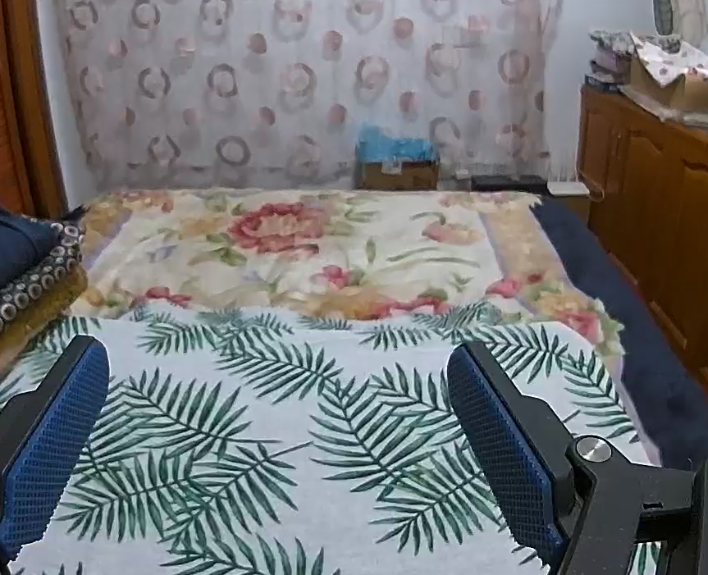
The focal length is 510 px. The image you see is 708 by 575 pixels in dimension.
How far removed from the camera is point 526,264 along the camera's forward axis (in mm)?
1140

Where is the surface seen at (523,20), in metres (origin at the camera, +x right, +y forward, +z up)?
(0.754, 1.831, 1.070)

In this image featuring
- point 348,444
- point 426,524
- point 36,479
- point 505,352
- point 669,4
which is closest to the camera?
point 36,479

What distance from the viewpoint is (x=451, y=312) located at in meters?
0.98

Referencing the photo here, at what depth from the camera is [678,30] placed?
1.57 m

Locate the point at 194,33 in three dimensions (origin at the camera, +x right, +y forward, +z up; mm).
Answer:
(-655, 1864, 1065)

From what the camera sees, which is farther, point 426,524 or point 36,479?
point 426,524

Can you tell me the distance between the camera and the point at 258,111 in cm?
204.3

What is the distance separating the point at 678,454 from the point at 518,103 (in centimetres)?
175.0

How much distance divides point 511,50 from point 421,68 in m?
0.40

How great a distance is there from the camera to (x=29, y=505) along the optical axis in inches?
2.70

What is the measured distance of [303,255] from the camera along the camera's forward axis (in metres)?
1.20

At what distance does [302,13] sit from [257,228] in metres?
1.09

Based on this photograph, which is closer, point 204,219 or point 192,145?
point 204,219

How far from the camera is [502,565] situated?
0.27 m

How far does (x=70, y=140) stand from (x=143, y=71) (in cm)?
52.5

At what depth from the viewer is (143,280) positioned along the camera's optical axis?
107.3 cm
